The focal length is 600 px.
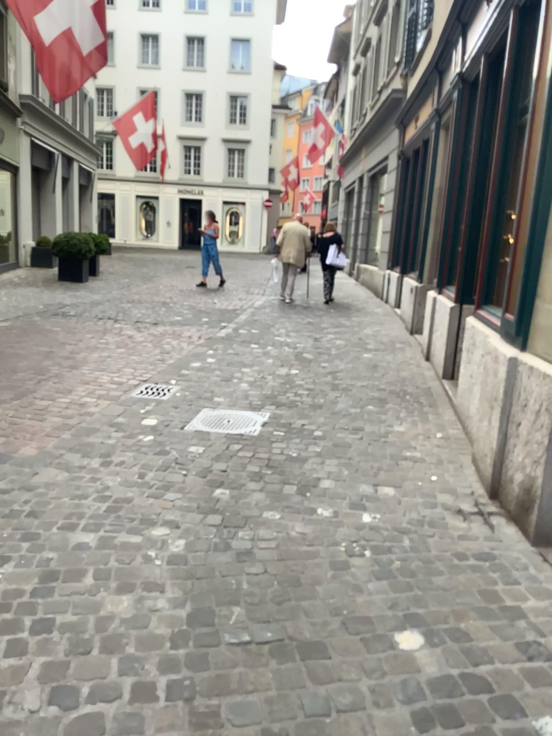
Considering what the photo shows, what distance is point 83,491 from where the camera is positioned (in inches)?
121

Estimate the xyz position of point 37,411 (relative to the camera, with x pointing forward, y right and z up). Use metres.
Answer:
(4.26, -1.67, -0.36)

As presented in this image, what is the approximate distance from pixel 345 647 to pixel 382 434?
7.34ft

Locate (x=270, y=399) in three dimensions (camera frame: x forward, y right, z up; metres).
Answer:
(4.87, -0.04, -0.32)

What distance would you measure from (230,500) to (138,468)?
0.64 metres

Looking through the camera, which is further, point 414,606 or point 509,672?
point 414,606

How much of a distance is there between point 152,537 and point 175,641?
689mm

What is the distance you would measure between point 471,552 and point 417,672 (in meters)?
0.87

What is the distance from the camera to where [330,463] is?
3.62 meters

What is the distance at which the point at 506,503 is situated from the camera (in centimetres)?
306

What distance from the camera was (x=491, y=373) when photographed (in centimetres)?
324

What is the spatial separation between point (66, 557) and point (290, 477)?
132cm

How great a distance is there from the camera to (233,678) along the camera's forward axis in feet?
6.09

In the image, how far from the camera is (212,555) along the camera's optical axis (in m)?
2.53

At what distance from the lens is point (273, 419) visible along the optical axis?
4.38m

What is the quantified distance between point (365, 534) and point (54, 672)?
1.43 meters

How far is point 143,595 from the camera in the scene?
2.24m

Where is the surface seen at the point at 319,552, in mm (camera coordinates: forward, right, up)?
(2600, 190, -826)

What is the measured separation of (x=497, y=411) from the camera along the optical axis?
121 inches
